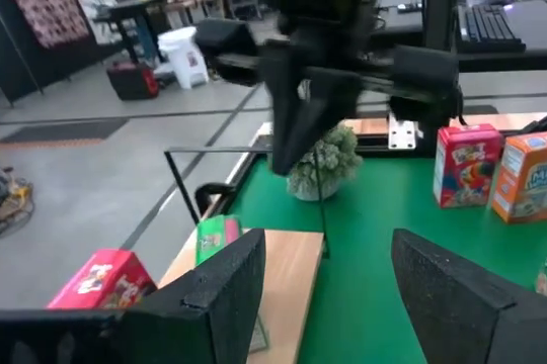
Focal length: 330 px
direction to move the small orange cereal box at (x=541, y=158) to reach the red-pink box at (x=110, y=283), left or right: left
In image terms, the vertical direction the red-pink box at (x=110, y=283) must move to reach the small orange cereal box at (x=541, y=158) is up.
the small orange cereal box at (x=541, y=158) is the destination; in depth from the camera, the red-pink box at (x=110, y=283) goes farther
